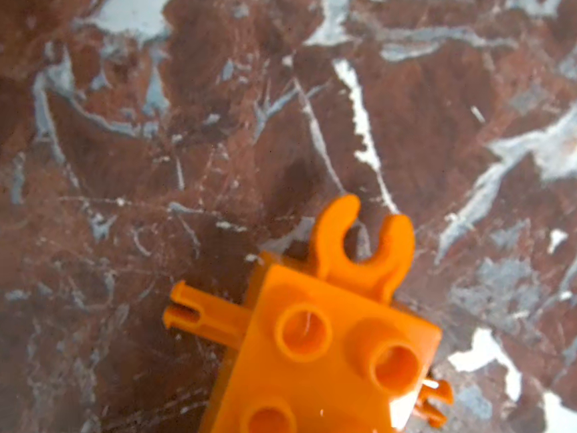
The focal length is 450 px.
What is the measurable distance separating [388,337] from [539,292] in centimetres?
4.7

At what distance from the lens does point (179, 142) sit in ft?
0.30

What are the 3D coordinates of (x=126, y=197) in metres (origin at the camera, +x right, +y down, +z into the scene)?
(-0.034, -0.004, 0.090)

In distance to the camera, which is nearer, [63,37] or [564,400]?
[63,37]

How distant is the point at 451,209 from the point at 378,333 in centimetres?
3.6

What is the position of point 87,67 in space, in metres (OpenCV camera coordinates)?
(-0.041, -0.028, 0.087)

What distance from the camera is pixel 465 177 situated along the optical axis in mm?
101

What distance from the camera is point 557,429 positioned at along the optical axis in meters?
0.11

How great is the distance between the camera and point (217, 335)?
0.290ft

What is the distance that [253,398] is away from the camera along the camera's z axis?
76 mm

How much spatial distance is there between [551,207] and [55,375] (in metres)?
0.11

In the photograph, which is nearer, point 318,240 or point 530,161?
point 318,240

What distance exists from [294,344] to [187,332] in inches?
1.13

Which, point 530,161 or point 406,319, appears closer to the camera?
point 406,319

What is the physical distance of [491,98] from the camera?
100mm

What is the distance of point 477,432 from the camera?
10.5 cm

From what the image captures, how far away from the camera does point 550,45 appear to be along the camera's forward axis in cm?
10.2

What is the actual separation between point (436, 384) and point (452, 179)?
0.132 feet

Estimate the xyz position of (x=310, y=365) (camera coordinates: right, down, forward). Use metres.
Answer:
(0.003, 0.024, 0.078)

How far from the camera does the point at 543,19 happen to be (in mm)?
101

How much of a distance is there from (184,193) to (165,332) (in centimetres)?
2.8
